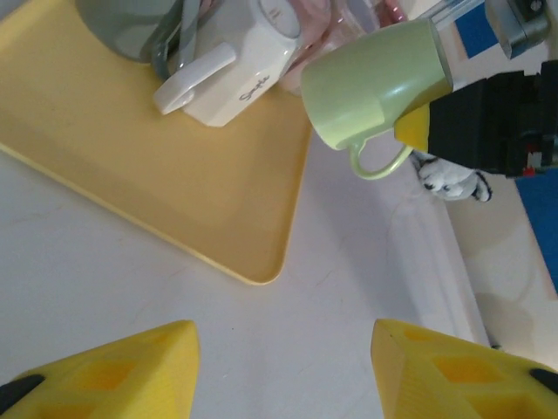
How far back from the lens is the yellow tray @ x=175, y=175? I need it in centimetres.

Approximately 28.5 centimeters.

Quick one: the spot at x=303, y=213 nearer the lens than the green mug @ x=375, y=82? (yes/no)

No.

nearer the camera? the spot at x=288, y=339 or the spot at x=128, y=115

The spot at x=128, y=115.

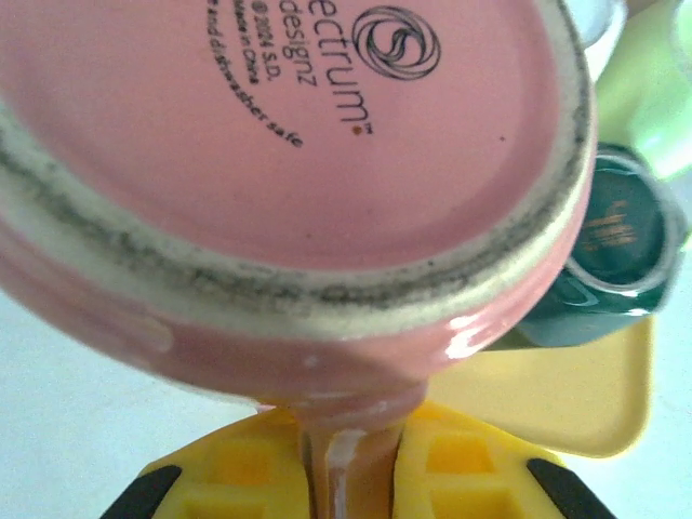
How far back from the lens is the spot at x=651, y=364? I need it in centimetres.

Approximately 23.9 centimeters.

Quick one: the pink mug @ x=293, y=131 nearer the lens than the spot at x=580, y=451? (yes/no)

Yes.

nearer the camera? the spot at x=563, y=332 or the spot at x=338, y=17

The spot at x=338, y=17.

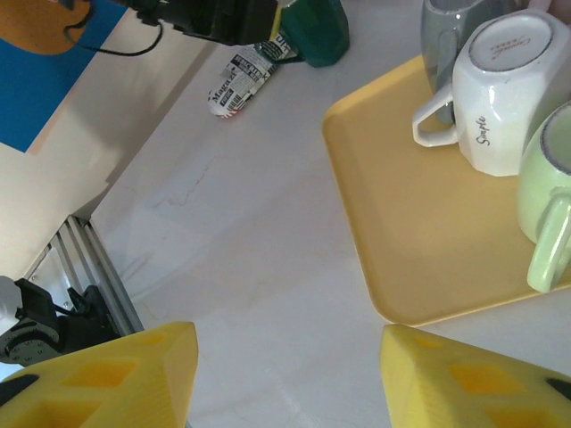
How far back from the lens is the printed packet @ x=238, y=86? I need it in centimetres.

Approximately 50.8 centimeters.

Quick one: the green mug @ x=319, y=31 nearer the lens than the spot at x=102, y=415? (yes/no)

No.

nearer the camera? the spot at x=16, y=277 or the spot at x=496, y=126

The spot at x=496, y=126.

